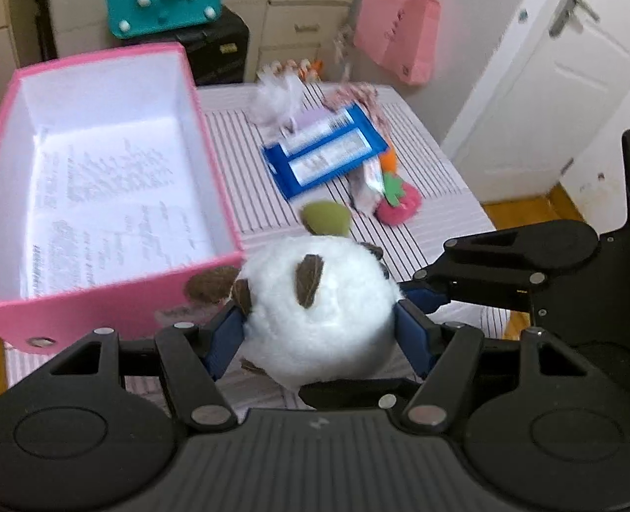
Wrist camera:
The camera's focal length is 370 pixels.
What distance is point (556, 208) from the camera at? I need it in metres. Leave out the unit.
1.589
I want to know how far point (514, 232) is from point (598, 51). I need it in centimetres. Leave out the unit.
121.3
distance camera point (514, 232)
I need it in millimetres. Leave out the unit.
181
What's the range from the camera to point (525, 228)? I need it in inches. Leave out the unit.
7.0
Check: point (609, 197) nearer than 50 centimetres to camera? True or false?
False.
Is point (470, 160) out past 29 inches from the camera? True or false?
True.
